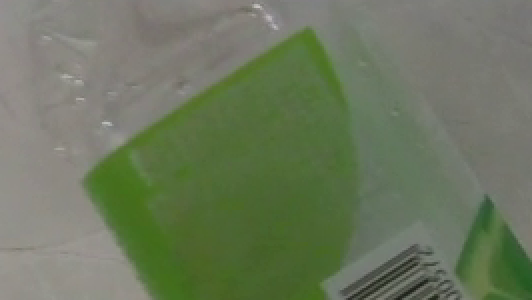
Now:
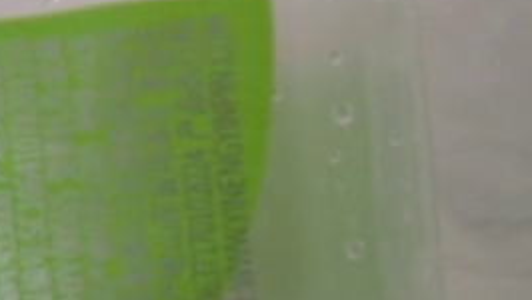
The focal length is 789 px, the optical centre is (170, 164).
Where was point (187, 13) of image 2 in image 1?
moved
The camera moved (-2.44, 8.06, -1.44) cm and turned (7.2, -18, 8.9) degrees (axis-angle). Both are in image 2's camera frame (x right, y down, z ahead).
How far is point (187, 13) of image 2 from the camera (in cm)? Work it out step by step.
In image 1: it moved, so can't triangulate
Estimated depth ≈ 6.2 cm
